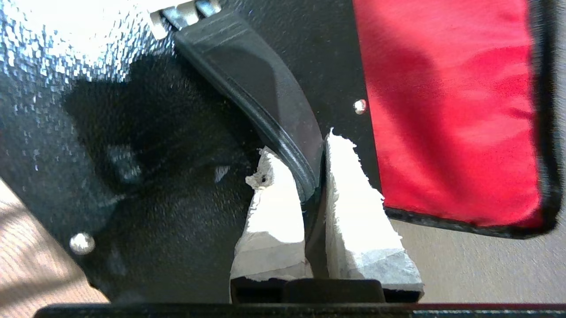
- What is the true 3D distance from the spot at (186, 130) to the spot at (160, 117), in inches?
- 0.4 inches
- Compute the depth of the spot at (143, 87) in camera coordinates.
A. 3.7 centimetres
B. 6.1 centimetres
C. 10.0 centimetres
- C. 10.0 centimetres
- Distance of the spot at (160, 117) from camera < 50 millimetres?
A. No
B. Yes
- A. No
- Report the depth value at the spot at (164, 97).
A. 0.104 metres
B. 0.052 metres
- A. 0.104 metres
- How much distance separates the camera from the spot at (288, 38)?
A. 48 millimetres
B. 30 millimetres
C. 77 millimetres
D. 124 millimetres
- D. 124 millimetres
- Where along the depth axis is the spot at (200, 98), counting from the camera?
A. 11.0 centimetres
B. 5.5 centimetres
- A. 11.0 centimetres
